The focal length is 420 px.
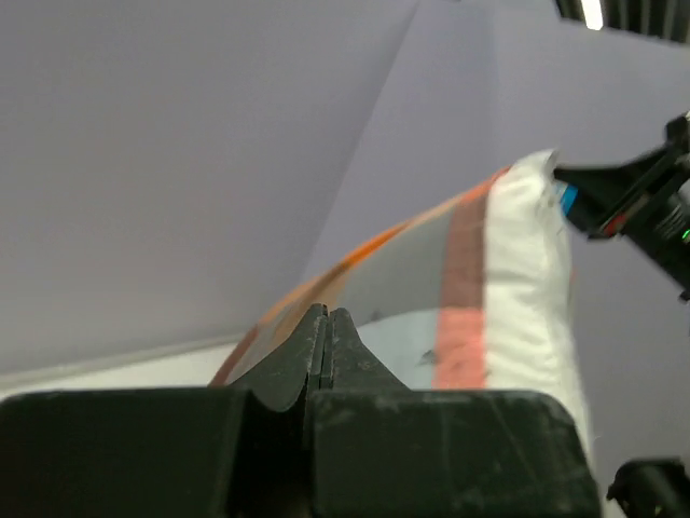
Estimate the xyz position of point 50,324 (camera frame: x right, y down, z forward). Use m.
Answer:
(-0.505, 0.100, 0.707)

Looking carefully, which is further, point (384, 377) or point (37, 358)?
point (37, 358)

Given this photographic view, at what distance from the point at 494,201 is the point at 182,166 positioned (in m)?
0.577

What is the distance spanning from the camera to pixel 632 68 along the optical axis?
720 mm

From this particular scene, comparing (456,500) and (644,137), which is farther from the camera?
(644,137)

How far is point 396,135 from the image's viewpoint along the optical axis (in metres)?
0.984

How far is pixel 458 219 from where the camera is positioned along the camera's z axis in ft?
1.088

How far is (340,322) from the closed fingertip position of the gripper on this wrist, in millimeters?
28

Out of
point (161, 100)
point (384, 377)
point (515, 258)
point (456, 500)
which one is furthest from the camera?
point (161, 100)

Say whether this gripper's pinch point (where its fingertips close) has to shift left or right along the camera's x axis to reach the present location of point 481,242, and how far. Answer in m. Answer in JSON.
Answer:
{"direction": "right", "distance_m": 0.101}

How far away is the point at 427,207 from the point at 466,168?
0.118m

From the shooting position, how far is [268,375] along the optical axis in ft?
0.278

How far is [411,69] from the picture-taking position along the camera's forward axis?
95.4 centimetres

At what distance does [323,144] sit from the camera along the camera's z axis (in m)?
0.940

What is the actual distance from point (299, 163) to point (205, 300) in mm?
370

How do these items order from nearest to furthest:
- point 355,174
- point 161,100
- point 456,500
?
point 456,500
point 161,100
point 355,174

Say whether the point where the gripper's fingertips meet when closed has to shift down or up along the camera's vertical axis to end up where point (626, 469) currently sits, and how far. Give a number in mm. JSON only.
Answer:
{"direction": "down", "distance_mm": 240}

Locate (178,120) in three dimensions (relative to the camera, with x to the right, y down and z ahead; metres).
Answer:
(-0.271, -0.231, 0.670)

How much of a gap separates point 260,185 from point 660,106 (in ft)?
2.407

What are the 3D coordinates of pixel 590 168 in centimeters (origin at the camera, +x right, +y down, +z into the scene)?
(22.6, -9.0, 39.0)

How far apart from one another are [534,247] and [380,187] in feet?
2.451

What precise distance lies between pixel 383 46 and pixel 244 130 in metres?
0.373

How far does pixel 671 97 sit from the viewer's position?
691 millimetres

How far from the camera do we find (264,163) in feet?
2.792

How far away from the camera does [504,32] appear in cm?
83.3

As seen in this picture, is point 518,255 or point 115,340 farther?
point 115,340

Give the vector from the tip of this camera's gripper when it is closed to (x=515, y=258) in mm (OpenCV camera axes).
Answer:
(121, -21, 139)
